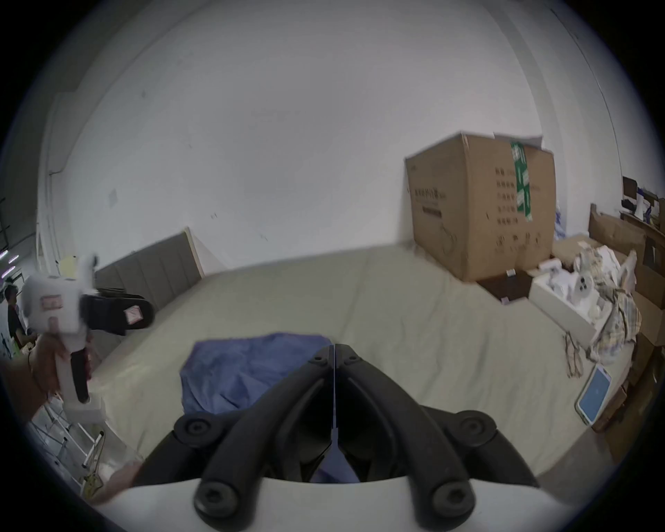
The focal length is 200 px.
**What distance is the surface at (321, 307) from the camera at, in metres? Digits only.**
0.626

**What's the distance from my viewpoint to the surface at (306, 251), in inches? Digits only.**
47.8

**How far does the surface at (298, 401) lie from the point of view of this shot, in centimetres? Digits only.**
6.3

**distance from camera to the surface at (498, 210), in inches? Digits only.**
19.0

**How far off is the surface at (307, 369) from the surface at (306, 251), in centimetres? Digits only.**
114.9

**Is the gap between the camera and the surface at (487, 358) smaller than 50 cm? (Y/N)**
Y

